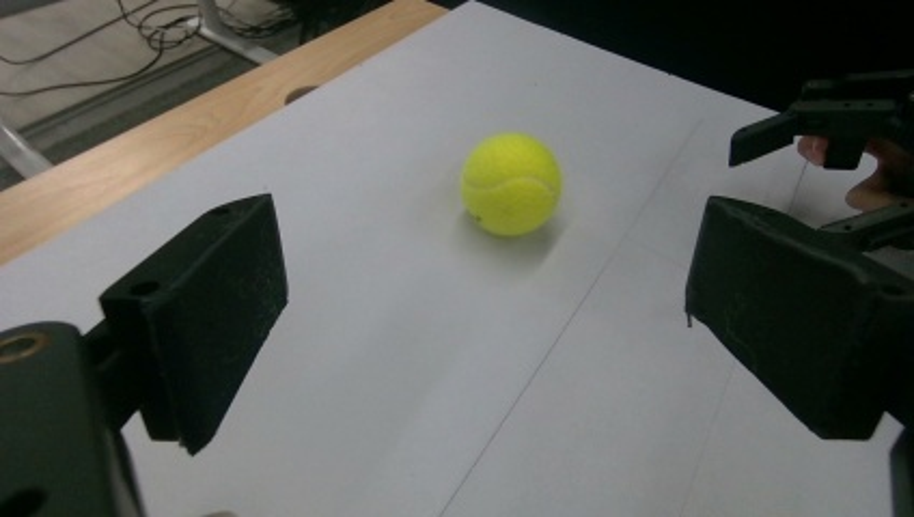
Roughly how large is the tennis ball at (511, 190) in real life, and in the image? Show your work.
Physical span ≈ 6.3 cm
Edge pixels: (511, 134), (511, 235)
Span in pixels = 235 - 134 = 101 px
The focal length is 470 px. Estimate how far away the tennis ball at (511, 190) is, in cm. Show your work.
Distance = focal length * physical span / span in pixels = 470 * 6.3 / 101 = 29.3 cm
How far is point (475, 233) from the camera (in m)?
0.328
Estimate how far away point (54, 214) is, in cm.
34.0
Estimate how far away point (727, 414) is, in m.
0.255
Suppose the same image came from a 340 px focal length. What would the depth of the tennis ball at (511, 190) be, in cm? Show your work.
Distance = focal length * physical span / span in pixels = 340 * 6.3 / 101 = 21.2 cm
